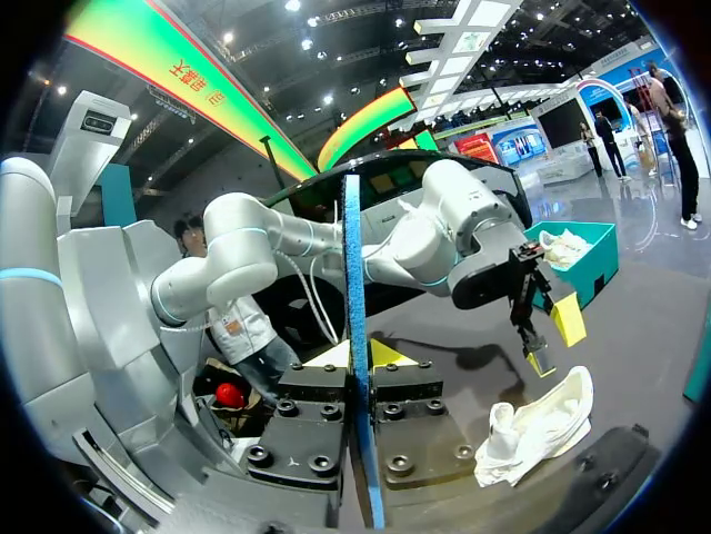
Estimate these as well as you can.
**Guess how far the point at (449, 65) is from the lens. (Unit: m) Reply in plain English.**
Its depth is about 4.66 m.

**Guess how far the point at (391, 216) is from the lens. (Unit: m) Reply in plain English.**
Its depth is about 2.61 m.

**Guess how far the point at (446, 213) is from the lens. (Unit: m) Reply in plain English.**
Its depth is about 0.33 m.

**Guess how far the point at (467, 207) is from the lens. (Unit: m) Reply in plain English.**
Its depth is about 0.29 m.

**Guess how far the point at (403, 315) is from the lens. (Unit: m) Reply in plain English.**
Its depth is about 0.91 m.

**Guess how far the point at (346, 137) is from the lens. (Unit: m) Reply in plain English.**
Its depth is about 5.48 m.

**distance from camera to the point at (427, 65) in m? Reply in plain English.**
4.74 m, roughly.

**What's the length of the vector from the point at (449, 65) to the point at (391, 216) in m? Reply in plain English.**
5.84 m or so.

